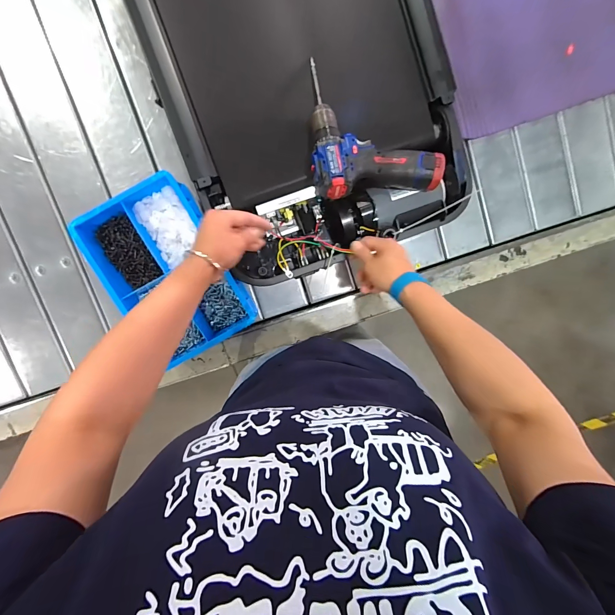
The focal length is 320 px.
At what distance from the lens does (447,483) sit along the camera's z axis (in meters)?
0.188

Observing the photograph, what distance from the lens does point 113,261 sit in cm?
58.5

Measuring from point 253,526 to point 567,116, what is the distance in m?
0.875

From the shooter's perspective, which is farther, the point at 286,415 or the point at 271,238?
the point at 271,238

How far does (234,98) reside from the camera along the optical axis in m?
0.536

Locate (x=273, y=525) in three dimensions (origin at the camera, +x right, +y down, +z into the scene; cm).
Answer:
(-1.9, 12.2, 17.8)

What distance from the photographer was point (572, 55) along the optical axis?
1.998ft

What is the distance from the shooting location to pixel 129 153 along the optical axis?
603 mm

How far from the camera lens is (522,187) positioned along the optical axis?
65.2cm

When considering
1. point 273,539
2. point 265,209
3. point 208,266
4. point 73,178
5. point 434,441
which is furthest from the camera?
point 73,178

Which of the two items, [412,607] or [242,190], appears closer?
[412,607]

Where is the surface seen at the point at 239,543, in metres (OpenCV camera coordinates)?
(-0.036, 0.127, 0.171)

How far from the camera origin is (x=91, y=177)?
1.971 ft

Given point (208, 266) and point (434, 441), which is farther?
point (208, 266)

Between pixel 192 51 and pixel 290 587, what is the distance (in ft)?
2.264

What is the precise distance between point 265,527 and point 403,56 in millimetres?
690

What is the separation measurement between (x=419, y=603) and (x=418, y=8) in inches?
29.63

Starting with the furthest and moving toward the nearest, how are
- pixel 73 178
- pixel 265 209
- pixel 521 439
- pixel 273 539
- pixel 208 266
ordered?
pixel 73 178 → pixel 265 209 → pixel 208 266 → pixel 521 439 → pixel 273 539

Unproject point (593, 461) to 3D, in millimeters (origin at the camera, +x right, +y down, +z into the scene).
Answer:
(243, 131, 270)

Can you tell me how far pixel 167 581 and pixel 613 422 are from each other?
6.725ft

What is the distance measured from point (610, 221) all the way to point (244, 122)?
30.13 inches

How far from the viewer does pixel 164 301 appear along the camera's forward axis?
36.1 centimetres

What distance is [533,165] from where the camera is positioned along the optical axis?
648 millimetres
